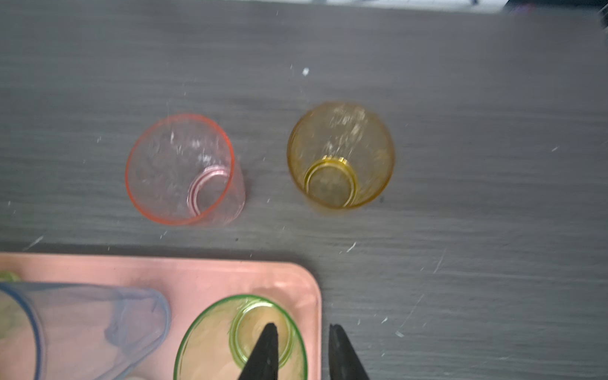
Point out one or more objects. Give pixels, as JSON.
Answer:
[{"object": "short amber glass", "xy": [339, 157]}, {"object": "short green glass", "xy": [239, 354]}, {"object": "short pink glass", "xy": [183, 169]}]

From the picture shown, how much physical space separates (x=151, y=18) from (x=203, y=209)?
0.895 ft

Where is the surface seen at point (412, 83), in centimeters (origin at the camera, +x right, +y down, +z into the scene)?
(13.8, -12.7, 31.7)

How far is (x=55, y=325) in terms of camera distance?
0.409ft

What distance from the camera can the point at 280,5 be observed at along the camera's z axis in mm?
354

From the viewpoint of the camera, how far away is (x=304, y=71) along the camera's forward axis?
323 mm

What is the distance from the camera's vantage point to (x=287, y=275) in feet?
0.832

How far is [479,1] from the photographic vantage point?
369mm

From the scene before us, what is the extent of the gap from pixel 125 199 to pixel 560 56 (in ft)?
1.841

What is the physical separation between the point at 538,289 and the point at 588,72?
0.272 metres

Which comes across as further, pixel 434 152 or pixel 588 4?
pixel 588 4

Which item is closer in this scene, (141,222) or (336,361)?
(336,361)

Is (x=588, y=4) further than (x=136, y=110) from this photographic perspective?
Yes

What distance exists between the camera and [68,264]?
259mm

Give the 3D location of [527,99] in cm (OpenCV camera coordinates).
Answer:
(27.6, -10.5, 30.8)

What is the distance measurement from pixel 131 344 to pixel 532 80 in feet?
1.626

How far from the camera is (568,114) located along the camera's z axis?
11.87 inches

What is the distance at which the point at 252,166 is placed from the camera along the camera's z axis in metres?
0.289
